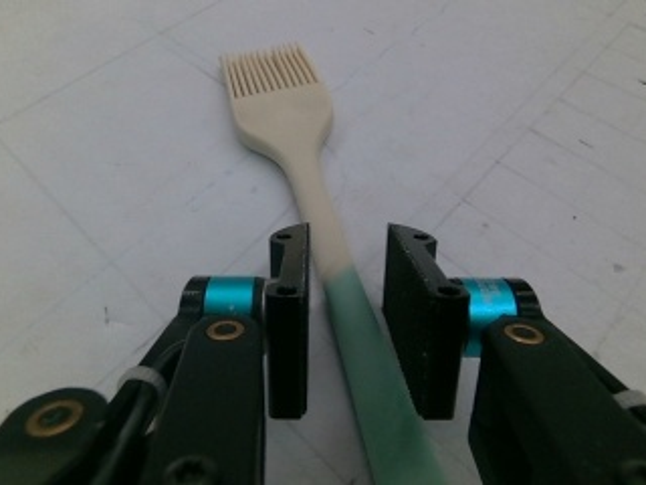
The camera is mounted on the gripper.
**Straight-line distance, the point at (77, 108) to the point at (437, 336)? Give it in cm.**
~14.2 centimetres

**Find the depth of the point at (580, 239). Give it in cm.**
Somewhere near 12.2 centimetres.

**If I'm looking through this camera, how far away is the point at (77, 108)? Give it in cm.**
The depth is 14.7 centimetres.

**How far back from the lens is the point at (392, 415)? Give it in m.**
About 0.093 metres from the camera.

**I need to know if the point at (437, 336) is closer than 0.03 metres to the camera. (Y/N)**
N.

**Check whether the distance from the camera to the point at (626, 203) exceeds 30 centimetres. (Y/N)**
N.

